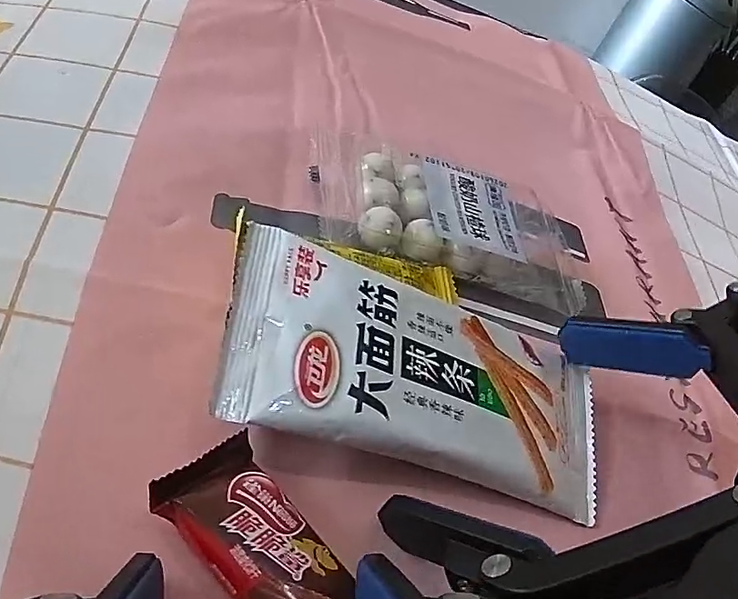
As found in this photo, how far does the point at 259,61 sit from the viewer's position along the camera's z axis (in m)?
0.316

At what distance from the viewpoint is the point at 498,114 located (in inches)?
14.51

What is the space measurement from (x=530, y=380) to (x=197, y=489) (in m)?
0.118

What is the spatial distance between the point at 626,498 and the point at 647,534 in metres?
0.100

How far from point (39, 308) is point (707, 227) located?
1.280 feet

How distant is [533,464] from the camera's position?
0.673ft

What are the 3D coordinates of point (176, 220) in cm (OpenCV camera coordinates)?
(-6.6, -2.9, 22.8)

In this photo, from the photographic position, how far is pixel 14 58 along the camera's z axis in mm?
259

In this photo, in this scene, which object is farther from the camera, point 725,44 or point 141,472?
point 725,44

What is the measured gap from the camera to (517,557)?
14.6cm

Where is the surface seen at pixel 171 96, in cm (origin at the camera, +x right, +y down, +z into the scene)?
(-8.1, -9.0, 27.5)

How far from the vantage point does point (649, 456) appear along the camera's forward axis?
24.6 centimetres

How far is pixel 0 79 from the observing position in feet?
0.810

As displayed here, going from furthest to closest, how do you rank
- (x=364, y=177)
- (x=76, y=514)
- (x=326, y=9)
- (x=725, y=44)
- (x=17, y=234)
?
1. (x=725, y=44)
2. (x=326, y=9)
3. (x=364, y=177)
4. (x=17, y=234)
5. (x=76, y=514)

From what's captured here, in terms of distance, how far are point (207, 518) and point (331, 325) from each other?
0.064 meters

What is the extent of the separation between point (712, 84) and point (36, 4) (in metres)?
1.996

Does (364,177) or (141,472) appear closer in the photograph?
(141,472)

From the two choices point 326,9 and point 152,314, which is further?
point 326,9

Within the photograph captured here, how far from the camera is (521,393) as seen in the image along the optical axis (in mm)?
216

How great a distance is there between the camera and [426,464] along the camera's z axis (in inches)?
7.46

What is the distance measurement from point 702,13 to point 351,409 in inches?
63.71

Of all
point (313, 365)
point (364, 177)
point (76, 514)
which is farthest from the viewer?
point (364, 177)

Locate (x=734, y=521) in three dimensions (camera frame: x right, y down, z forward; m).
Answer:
(0.085, 0.045, 0.131)
